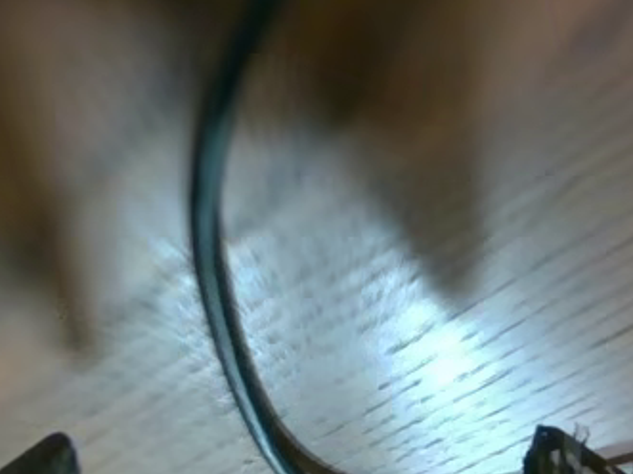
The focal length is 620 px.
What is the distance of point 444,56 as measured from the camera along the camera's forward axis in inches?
3.67

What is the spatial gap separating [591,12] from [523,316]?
55mm

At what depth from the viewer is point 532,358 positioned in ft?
0.412

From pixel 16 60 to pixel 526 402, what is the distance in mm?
115

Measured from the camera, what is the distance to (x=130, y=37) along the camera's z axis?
0.087 m

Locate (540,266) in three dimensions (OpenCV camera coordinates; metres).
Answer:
(0.041, 0.006, 0.115)

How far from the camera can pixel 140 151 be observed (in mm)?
96

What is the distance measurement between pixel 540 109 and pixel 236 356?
6.8 cm

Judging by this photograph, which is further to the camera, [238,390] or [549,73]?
[238,390]

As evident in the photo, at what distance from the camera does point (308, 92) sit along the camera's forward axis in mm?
94

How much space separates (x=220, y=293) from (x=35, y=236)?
0.106ft

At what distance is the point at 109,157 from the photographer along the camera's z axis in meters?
0.096

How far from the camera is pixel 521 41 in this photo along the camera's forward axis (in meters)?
0.094

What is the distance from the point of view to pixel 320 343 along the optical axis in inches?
4.64

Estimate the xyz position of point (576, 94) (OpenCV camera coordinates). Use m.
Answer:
(0.040, -0.022, 0.099)

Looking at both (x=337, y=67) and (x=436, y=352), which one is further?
(x=436, y=352)

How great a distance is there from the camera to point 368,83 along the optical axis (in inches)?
3.70

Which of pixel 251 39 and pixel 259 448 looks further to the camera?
pixel 259 448

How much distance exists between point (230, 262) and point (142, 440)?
48mm

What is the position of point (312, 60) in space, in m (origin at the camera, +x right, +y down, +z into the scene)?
(-0.001, -0.025, 0.091)

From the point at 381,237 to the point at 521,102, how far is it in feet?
0.101
